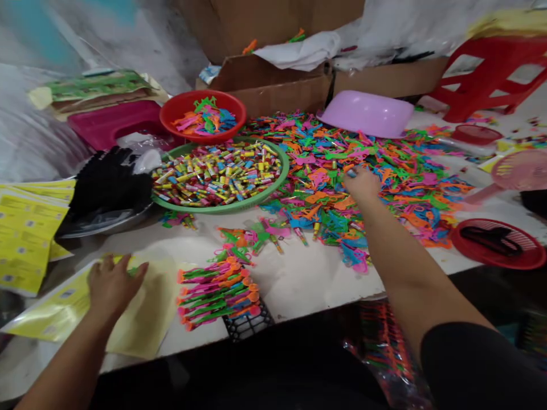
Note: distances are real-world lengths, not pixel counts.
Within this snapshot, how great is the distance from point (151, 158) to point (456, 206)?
81.9cm

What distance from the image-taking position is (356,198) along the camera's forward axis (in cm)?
36.1

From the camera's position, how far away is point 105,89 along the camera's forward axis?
1.440 feet

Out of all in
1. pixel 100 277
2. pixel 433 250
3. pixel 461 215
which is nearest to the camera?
pixel 100 277

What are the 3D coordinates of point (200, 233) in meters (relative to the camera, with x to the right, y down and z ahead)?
(-0.194, 0.102, 0.475)

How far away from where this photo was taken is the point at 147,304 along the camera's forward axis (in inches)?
14.47

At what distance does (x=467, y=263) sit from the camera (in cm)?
40.3

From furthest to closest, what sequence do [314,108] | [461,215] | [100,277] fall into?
1. [314,108]
2. [461,215]
3. [100,277]

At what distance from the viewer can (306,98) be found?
70.6cm

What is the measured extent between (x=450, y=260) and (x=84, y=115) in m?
1.000

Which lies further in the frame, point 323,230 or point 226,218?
point 226,218

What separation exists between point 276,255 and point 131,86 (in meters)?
0.676

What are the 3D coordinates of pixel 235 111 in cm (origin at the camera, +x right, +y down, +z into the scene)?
(-11.1, -35.8, 51.8)

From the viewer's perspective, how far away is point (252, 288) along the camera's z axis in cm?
26.1

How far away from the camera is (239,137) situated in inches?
22.32

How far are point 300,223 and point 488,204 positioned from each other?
1.596 feet

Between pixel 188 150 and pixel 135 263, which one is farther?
pixel 188 150

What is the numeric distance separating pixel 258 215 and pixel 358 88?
76.1 cm

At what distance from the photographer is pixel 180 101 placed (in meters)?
0.483

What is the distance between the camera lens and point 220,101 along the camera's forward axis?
0.518m

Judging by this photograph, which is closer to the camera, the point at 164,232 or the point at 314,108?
the point at 164,232

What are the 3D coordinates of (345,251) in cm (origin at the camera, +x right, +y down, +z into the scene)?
(16.0, 13.9, 40.6)

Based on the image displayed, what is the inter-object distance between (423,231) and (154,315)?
62.9 cm
